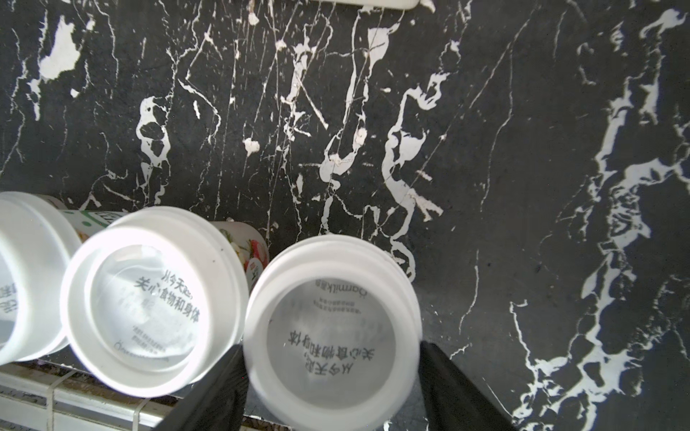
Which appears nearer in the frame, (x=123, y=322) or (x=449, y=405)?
(x=449, y=405)

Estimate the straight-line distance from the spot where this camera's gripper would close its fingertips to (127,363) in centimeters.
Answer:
8.5

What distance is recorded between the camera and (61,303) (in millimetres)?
93

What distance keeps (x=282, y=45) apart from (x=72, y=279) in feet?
0.507

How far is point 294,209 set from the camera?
0.163 metres

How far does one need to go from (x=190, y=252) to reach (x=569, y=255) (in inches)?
8.25

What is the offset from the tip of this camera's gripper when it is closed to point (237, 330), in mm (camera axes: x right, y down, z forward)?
(-41, -8, 5)

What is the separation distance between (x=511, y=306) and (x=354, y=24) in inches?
7.63

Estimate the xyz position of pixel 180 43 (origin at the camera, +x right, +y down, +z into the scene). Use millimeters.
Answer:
(-102, -108, 160)

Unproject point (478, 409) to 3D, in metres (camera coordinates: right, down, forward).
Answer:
(0.037, 0.046, 0.063)

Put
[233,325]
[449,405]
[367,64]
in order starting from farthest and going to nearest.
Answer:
[367,64] > [233,325] > [449,405]

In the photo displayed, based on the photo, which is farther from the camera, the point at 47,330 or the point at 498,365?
the point at 498,365

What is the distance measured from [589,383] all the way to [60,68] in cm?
40.8

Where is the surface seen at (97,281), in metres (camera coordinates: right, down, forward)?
(-0.095, 0.024, 0.097)

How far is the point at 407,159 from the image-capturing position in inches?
6.05

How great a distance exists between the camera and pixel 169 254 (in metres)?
0.089

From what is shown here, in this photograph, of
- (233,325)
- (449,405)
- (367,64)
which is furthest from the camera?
(367,64)

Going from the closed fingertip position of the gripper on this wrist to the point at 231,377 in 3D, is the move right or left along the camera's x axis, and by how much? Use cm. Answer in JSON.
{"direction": "left", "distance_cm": 3.4}

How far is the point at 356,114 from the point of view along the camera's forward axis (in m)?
0.154

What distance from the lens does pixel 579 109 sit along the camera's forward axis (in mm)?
142

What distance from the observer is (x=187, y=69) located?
0.161 m

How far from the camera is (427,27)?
145 mm

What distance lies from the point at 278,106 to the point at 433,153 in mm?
103

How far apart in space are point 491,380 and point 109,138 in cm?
30.6

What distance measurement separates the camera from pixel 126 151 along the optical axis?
0.559 feet

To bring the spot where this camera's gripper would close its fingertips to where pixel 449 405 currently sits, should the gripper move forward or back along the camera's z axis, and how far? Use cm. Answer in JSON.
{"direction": "back", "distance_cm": 2.2}

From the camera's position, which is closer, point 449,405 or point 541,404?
point 449,405
